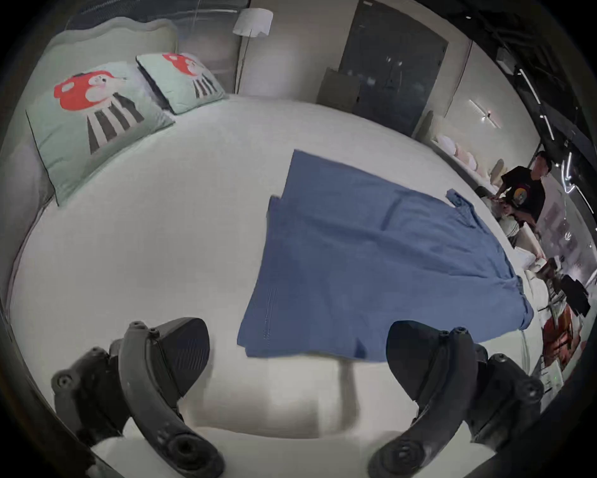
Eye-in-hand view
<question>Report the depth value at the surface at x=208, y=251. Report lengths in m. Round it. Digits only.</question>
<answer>0.16</answer>
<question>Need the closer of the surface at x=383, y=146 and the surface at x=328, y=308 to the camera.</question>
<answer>surface at x=328, y=308</answer>
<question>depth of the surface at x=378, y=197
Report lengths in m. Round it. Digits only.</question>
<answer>0.29</answer>
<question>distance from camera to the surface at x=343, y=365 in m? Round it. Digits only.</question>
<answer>0.12</answer>
